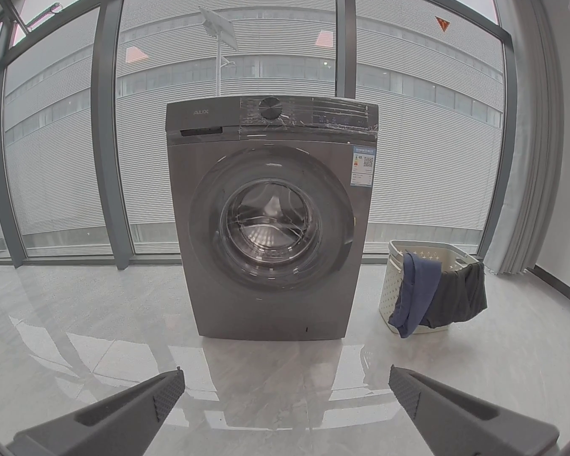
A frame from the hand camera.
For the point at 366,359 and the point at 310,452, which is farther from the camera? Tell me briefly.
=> Probably the point at 366,359.
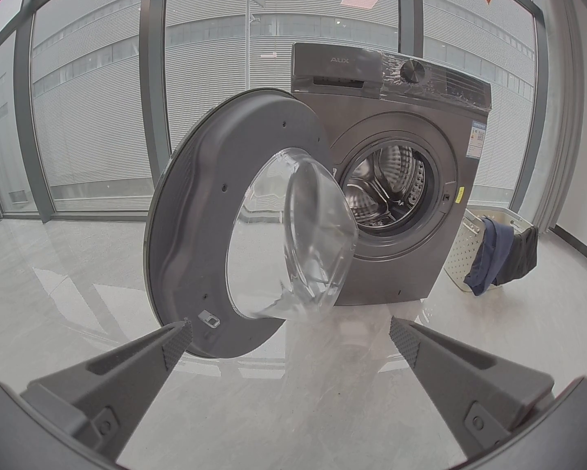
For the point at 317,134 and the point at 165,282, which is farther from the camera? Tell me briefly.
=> Probably the point at 317,134.
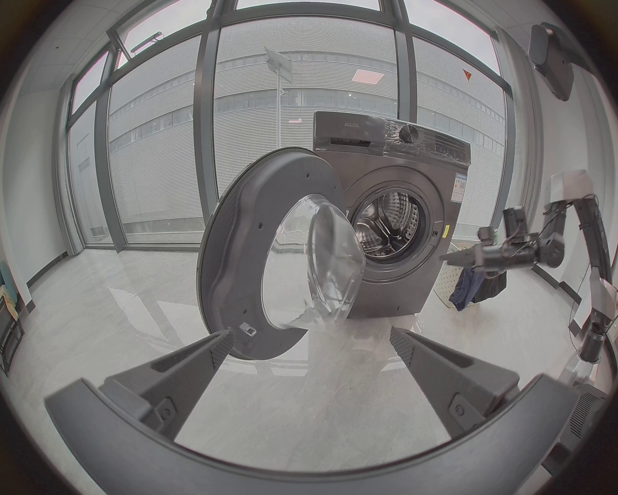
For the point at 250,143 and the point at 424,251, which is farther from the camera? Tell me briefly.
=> Probably the point at 250,143.
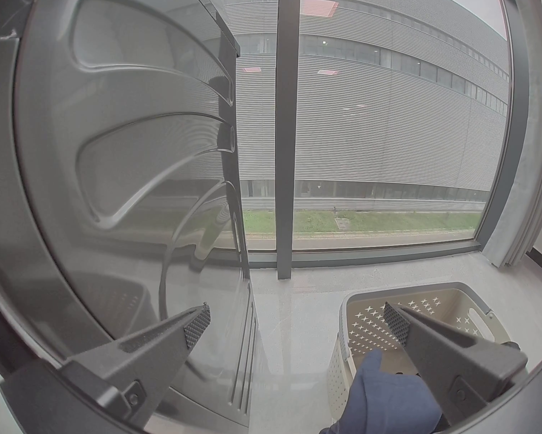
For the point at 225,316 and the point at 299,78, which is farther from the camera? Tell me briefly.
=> Probably the point at 299,78.
